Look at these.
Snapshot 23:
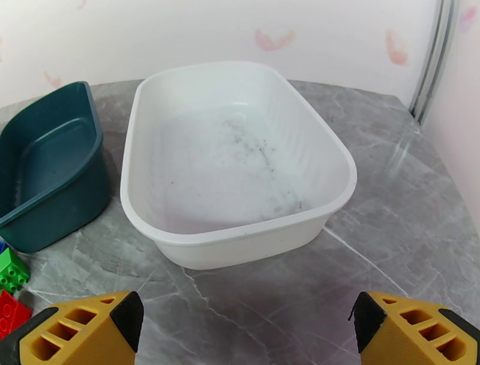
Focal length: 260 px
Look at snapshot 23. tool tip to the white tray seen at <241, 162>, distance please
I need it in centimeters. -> 18.3 cm.
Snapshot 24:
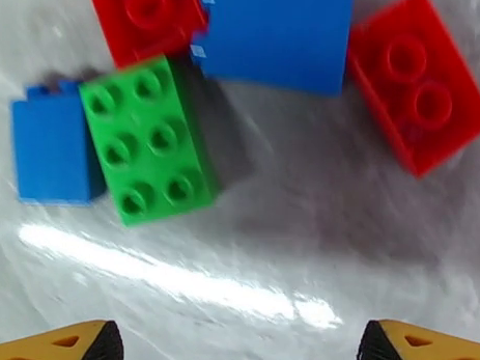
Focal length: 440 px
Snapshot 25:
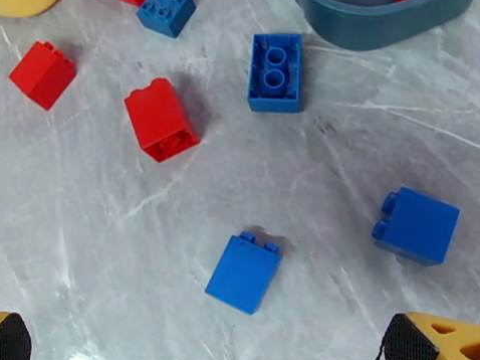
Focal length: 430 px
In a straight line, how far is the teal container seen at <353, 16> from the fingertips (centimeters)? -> 18.6 cm.
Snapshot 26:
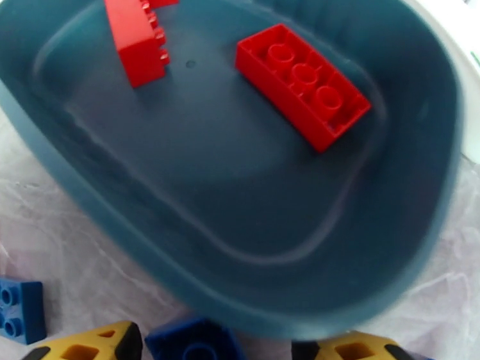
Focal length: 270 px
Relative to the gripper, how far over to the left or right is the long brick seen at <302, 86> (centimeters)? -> 3.7 cm to the right.
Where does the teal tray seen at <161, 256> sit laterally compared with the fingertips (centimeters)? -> 1.4 cm to the left.
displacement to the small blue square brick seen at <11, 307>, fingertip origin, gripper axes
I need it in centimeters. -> 10.2 cm to the left, 0.3 cm down, 0.1 cm back.
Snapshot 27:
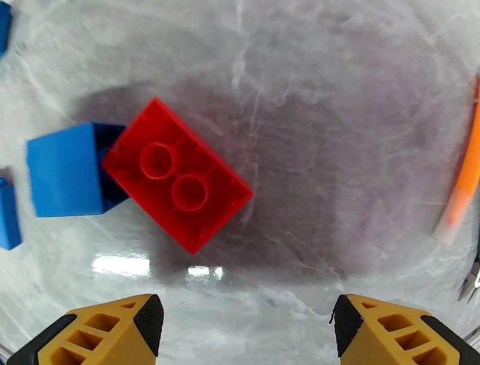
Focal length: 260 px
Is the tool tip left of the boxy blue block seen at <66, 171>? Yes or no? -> No.
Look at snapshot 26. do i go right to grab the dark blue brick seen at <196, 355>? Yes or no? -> No.
